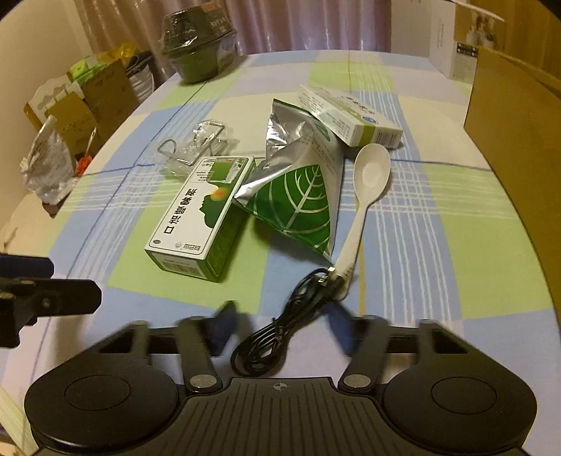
1. depth of the surface at (490, 134)
Use millimeters. Tell me briefly.
Maybe 209 mm.
2. How much distance lies between the surface at (75, 154) and the surface at (490, 134), point to point in millimeters? Tell me briefly.
1339 mm
3. 500 mm — is the surface at (300, 154) closer than that to the camera? (yes/no)
Yes
4. What depth does the camera see the surface at (285, 70) at in millimeters? Tell me briefly.
It's about 432 mm away.
5. The surface at (88, 183) further away than the surface at (363, 104)? (yes/no)
Yes
6. Give the depth of the surface at (75, 154) relative to the camera. Use millimeters. Tell me briefly.
Roughly 854 mm from the viewpoint.
7. camera to the surface at (441, 233) distance pls
Use millimeters. Tell me briefly.
About 188 mm.
8. How far is it from the surface at (88, 183) over to the surface at (300, 154) in millimeters? Tell me briefly.
Around 330 mm.
